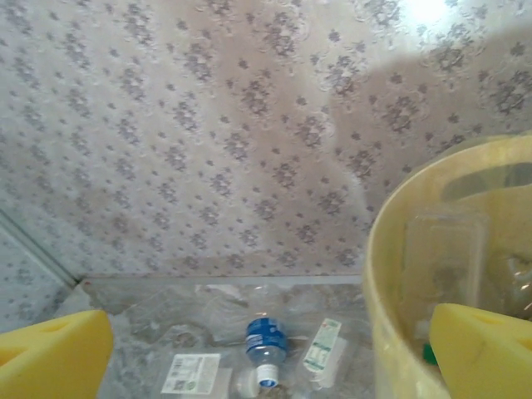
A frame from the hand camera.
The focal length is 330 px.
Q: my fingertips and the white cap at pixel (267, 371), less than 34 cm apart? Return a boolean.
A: false
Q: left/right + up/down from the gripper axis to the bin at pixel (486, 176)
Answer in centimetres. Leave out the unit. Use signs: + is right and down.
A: [20.6, 3.7]
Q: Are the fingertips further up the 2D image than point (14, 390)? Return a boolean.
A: true
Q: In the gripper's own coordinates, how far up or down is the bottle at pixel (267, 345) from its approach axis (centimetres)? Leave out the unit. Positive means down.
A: 32.9
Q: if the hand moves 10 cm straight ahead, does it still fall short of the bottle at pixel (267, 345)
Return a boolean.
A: true
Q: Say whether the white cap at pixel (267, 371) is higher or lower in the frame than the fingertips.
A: lower
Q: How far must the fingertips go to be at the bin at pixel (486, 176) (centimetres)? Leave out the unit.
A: 29.9
